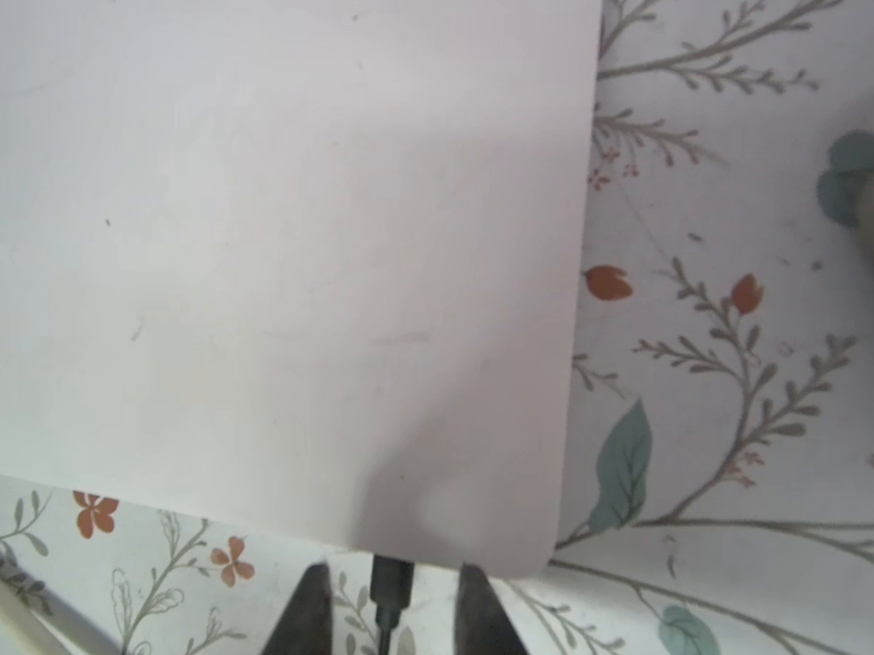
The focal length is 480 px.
forward TCP travel left to the white laptop at (219, 134) = 0.057 meters
Cam view up-or-down from the gripper axis for the white laptop at (219, 134) = up
TCP lateral offset to the white laptop at (219, 134) = left: 0.042 meters
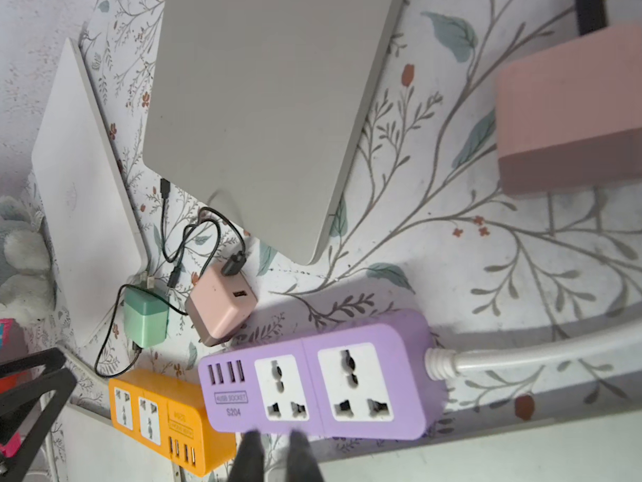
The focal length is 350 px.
forward TCP travel left to the pink cube charger at (575, 101) = 0.064 meters
Cam view up-or-down from the gripper axis for the pink cube charger at (575, 101) = up
TCP lateral offset to the orange power strip at (157, 402) = left: 0.101 meters
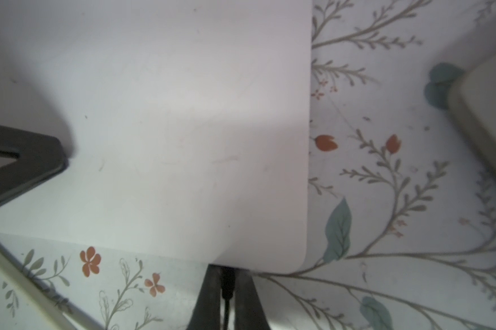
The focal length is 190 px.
forward TCP travel left to the white laptop at (167, 88) = 0.033 meters
Cam view up-or-down from the gripper axis for the white laptop at (167, 88) = up
TCP lateral offset to the white laptop at (167, 88) = left: 0.030 meters
